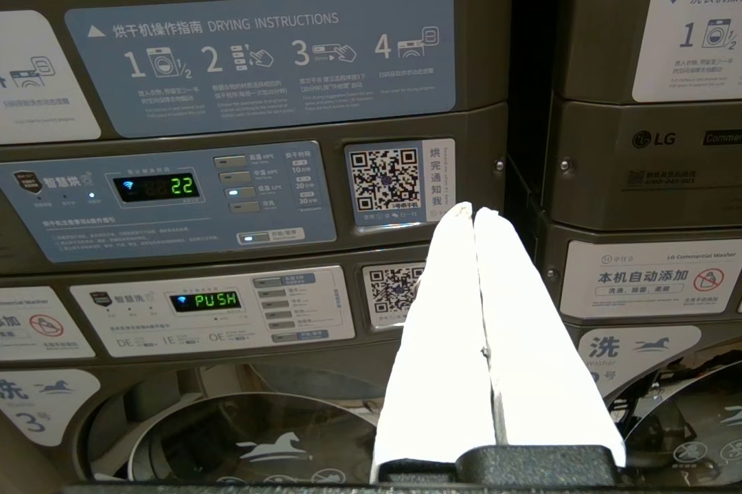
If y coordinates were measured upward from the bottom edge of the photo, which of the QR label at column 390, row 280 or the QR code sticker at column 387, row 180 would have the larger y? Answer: the QR code sticker
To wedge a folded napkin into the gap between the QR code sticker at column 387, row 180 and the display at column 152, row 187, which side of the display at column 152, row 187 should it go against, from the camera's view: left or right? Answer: right
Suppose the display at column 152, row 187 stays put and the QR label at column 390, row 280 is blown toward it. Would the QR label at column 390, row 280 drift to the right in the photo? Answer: no
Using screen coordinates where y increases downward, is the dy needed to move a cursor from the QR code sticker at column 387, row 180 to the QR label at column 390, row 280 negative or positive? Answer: positive
